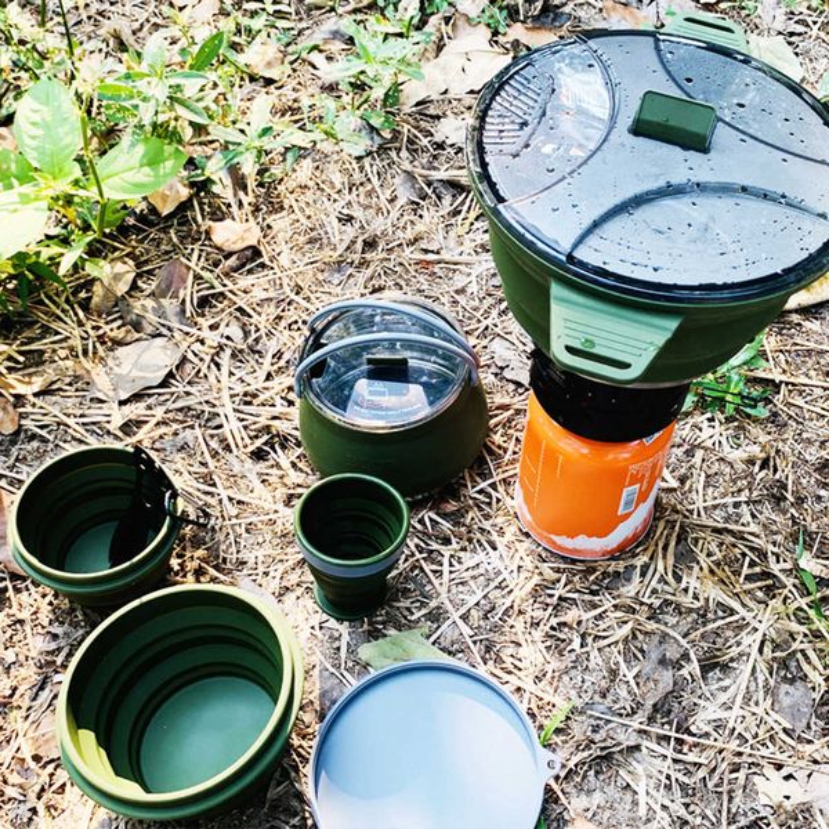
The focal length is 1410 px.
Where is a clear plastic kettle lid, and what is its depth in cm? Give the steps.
Pixel: (383, 362)
Opposite edges: (297, 366), (475, 361)
Apparent size = √((475 − 297)² + (366 − 361)²) = 178 px
True size ≈ 12.7 cm
Distance from the camera = focal length × true size / apparent size = 1410 × 12.7 / 178 = 100.6 cm
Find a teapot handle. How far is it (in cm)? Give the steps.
Pixel: (386, 339)
Opposite edges: (300, 361), (470, 347)
Apparent size = √((470 − 300)² + (361 − 347)²) = 171 px
True size ≈ 11.8 cm
Distance from the camera = focal length × true size / apparent size = 1410 × 11.8 / 171 = 97.3 cm
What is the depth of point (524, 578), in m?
1.01
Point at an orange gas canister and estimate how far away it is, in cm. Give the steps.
Pixel: (586, 487)
Opposite edges: (518, 471), (654, 503)
Apparent size = √((654 − 518)² + (503 − 471)²) = 140 px
True size ≈ 9.5 cm
Distance from the camera = focal length × true size / apparent size = 1410 × 9.5 / 140 = 95.7 cm
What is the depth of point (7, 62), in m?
1.23
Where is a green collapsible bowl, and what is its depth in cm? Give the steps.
Pixel: (181, 703)
Opposite edges: (79, 786), (283, 621)
Apparent size = √((283 − 79)² + (786 − 621)²) = 262 px
True size ≈ 17.1 cm
Distance from the camera = focal length × true size / apparent size = 1410 × 17.1 / 262 = 92.0 cm
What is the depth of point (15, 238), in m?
1.04
